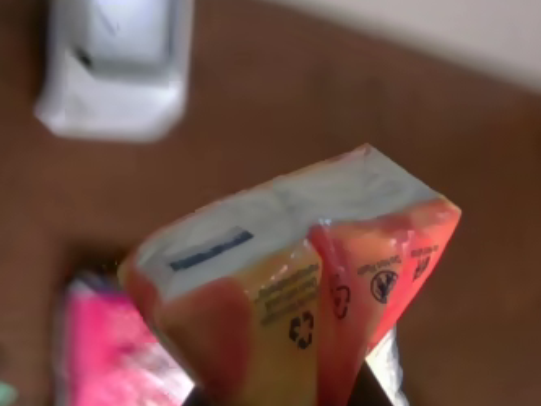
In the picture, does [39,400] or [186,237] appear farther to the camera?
[39,400]

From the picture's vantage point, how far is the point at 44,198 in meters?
0.369

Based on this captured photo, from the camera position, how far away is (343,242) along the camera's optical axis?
0.246 ft

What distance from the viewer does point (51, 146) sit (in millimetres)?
377

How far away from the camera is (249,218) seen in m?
0.082

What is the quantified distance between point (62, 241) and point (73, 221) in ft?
0.052

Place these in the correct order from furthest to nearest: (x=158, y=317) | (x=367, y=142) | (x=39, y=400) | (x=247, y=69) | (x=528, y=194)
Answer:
(x=528, y=194), (x=367, y=142), (x=247, y=69), (x=39, y=400), (x=158, y=317)

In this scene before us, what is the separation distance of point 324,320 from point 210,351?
16mm

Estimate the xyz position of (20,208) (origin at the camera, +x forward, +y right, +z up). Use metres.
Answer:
(0.359, -0.169, -0.004)

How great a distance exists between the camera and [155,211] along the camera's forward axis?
0.417m

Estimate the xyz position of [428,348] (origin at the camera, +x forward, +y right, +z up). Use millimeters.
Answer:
(580, 174, -160)

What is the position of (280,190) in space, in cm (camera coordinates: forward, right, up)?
(8.9, 0.2, 0.2)

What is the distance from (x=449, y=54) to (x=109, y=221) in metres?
0.535

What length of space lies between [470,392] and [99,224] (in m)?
0.467

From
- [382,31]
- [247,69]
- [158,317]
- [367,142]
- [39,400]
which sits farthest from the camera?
[382,31]

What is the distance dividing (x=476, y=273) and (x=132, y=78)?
1.639 ft

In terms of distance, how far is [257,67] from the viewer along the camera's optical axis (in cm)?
50.6

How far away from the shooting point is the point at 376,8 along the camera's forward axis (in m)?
0.589

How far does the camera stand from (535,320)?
0.725 meters

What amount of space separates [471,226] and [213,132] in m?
0.385

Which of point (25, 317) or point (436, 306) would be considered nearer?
point (25, 317)

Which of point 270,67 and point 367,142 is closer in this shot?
point 270,67

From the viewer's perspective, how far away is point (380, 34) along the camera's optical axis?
633 mm
